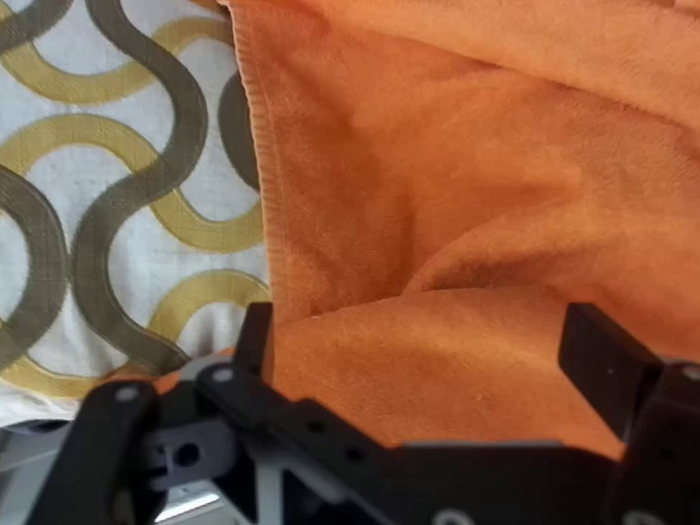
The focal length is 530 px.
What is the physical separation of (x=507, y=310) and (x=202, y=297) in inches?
7.28

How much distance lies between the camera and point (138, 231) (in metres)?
0.316

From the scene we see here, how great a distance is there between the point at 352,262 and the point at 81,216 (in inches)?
6.57

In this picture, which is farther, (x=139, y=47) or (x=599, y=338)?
(x=139, y=47)

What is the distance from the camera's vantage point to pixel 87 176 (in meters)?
0.310

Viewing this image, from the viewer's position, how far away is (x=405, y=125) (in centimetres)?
34.2

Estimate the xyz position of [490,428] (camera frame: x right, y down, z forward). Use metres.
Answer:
(0.085, 0.101, 0.331)

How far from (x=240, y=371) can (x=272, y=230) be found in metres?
0.218

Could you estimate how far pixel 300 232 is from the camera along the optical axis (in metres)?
0.333

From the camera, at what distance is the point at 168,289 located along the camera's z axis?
0.323 m

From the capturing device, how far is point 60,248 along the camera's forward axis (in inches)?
11.79

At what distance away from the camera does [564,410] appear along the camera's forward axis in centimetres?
32.5

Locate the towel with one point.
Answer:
(498, 183)

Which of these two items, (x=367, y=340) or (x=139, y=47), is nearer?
(x=367, y=340)

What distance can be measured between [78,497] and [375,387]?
24.8 cm

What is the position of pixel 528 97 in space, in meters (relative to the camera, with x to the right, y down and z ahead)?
(0.108, -0.100, 0.334)

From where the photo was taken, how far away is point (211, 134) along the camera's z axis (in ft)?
1.119

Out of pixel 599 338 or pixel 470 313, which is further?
pixel 470 313
